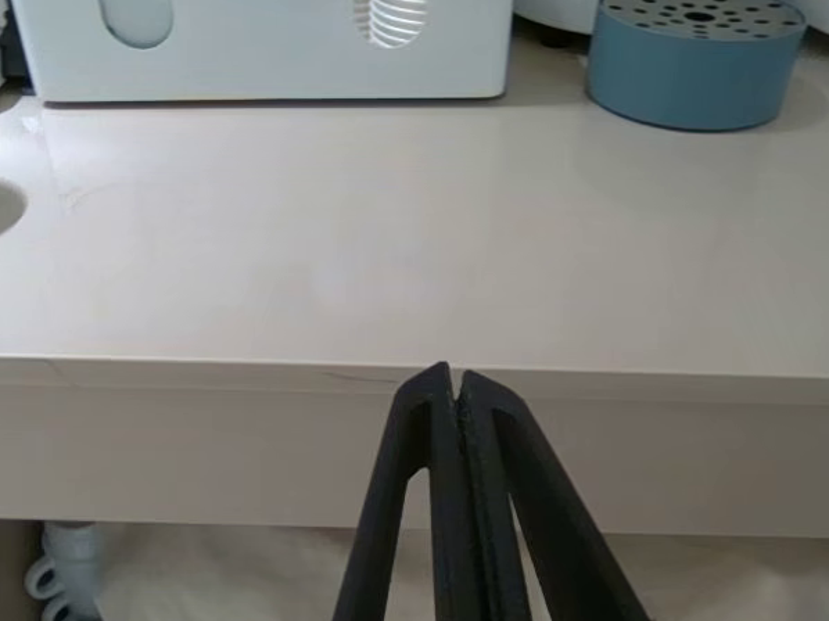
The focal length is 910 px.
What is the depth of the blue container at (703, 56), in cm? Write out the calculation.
Actual size ≈ 11.0 cm
Endpoints: (593, 41), (792, 69)
Size in the image = sqrt((792 - 593)^2 + (69 - 41)^2) = 201 px
Depth = focal length * actual size / size in the image = 910 * 11.0 / 201 = 49.8 cm
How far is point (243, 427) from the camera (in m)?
0.37
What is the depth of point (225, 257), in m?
0.41
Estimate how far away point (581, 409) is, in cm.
35.8
